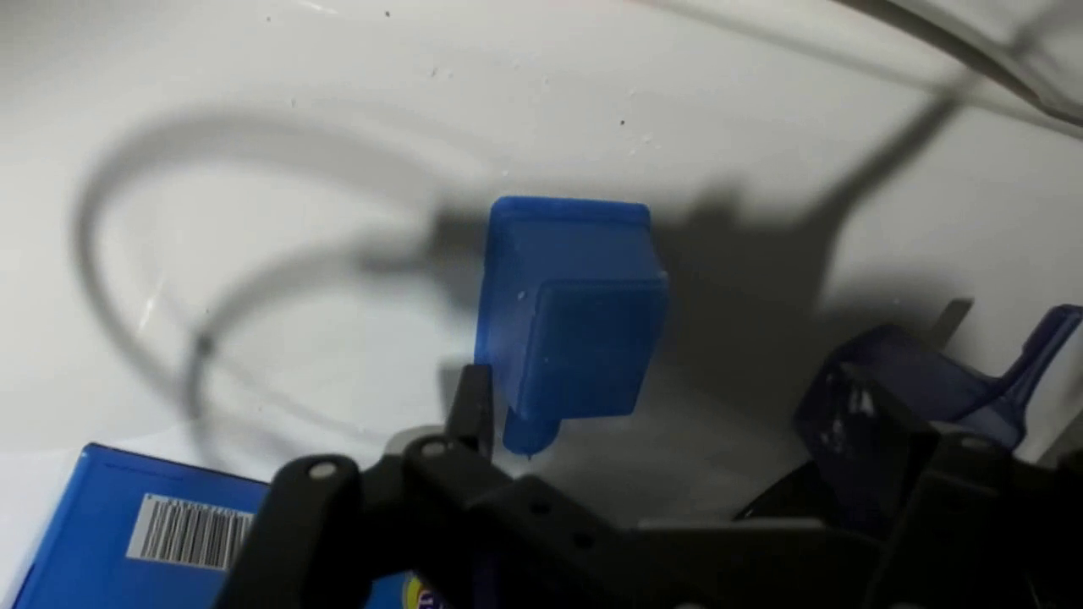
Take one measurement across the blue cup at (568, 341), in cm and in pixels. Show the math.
Physical span: about 7.8 cm
Edge pixels: (562, 420), (581, 200)
Apparent span = sqrt((581 - 562)^2 + (420 - 200)^2) = 221 px
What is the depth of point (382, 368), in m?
0.24
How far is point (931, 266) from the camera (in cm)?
29.8
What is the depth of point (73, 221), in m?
0.19
